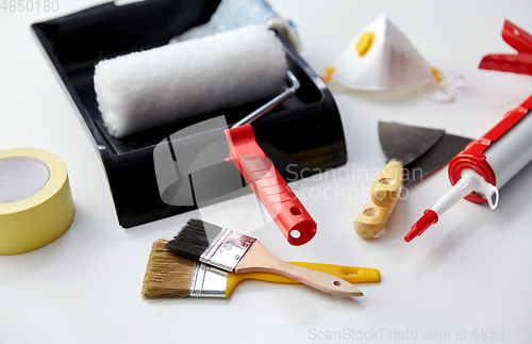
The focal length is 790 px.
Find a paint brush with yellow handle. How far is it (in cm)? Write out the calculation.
Position in the image: (220, 280)
Opposite edges: (144, 278), (380, 276)
Span in the image = √((380 - 144)² + (278 - 276)²) = 236 px
True span ≈ 19.2 cm
Depth = focal length · true span / span in the image = 790 · 19.2 / 236 = 64.3 cm
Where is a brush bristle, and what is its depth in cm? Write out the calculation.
Position in the image: (167, 274)
Opposite edges: (162, 240), (170, 296)
Span in the image = √((170 - 162)² + (296 - 240)²) = 57 px
True span ≈ 4.6 cm
Depth = focal length · true span / span in the image = 790 · 4.6 / 57 = 63.8 cm
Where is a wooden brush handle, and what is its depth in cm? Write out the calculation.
Position in the image: (293, 272)
Opposite edges: (243, 257), (361, 293)
Span in the image = √((361 - 243)² + (293 - 257)²) = 123 px
True span ≈ 9.9 cm
Depth = focal length · true span / span in the image = 790 · 9.9 / 123 = 63.6 cm
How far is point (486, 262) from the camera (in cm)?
67.2
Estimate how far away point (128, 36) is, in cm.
91.2
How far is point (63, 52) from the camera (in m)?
0.881
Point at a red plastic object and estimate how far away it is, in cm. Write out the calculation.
Position in the image: (269, 186)
Opposite edges: (230, 129), (308, 241)
Span in the image = √((308 - 230)² + (241 - 129)²) = 136 px
True span ≈ 11.1 cm
Depth = focal length · true span / span in the image = 790 · 11.1 / 136 = 64.5 cm
